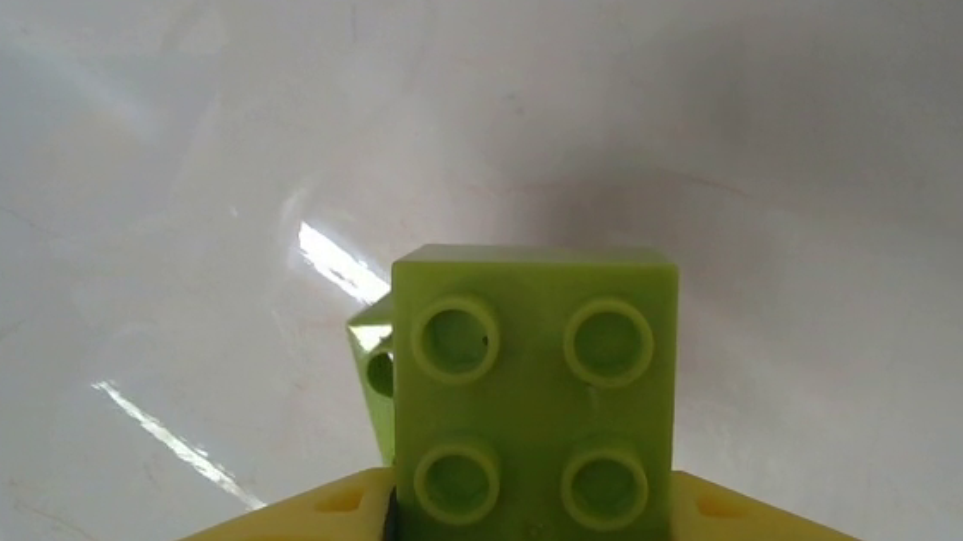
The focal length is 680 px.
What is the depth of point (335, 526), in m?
0.074
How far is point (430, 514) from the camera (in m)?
0.078
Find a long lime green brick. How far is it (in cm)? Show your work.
Pixel: (536, 352)
Endpoints: (395, 460), (670, 460)
Apparent size = 670 - 395 = 275 px
True size: about 3.1 cm
Distance = focal length * true size / apparent size = 680 * 3.1 / 275 = 7.7 cm
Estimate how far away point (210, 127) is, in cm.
16.5
